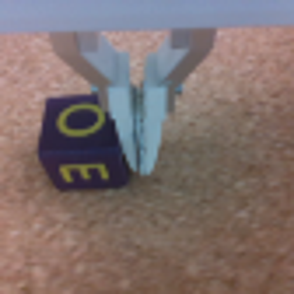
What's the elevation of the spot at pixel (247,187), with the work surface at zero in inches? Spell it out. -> zero inches
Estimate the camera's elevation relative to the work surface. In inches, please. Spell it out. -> six inches
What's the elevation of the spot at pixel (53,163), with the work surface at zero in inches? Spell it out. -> one inch
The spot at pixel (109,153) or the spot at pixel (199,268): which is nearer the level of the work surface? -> the spot at pixel (199,268)
